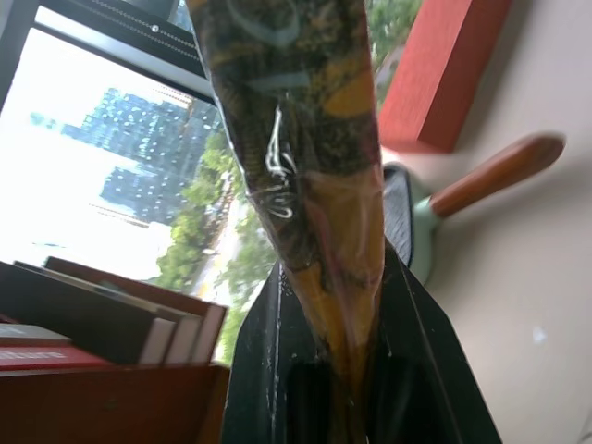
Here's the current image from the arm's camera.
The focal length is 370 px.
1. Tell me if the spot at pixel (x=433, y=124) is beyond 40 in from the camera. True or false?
False.
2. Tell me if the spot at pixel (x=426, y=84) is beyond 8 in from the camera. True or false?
True.
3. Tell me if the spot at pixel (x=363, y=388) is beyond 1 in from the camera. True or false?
True.
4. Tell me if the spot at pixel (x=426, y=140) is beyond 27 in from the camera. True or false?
False.
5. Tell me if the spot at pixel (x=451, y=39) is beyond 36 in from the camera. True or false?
False.
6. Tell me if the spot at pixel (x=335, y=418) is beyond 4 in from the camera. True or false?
False.
